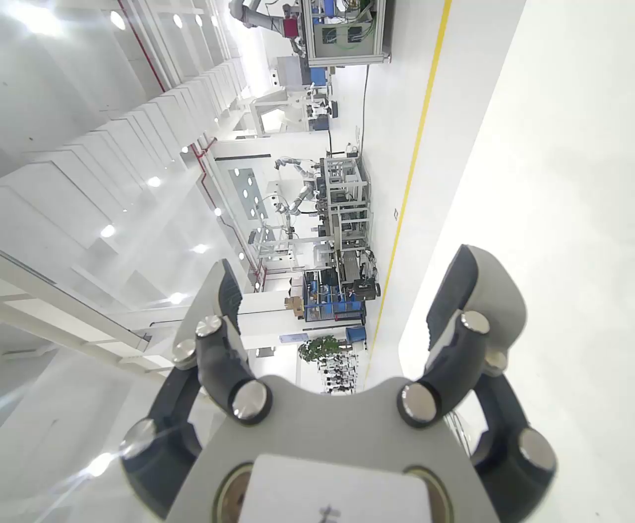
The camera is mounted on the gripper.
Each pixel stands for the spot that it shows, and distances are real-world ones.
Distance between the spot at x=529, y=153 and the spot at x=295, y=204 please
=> It's about 13.4 feet.
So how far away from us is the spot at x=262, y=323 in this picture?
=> It's roughly 19.7 feet from the lens.
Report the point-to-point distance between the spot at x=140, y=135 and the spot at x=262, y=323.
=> Close to 15.6 feet.
